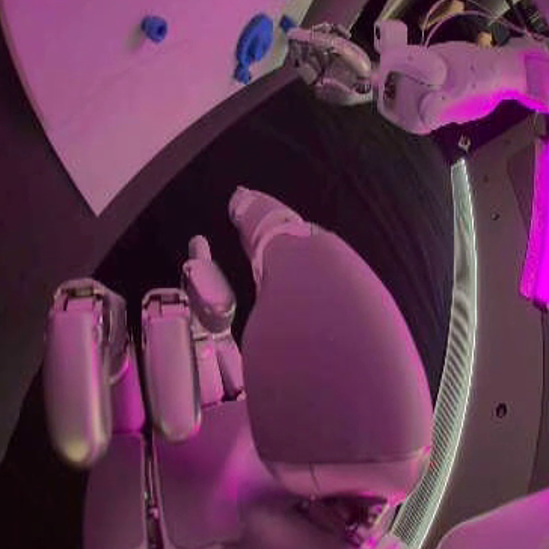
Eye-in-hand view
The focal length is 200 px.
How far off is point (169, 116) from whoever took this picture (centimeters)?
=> It's roughly 17.8 cm from the lens.
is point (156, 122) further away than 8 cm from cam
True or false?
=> true
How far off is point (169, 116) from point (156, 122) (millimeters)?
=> Around 20 mm.
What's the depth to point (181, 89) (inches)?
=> I'd say 6.4 in.
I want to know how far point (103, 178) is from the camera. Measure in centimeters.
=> Estimated at 14.0 cm.
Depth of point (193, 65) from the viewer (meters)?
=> 0.152 m from the camera.
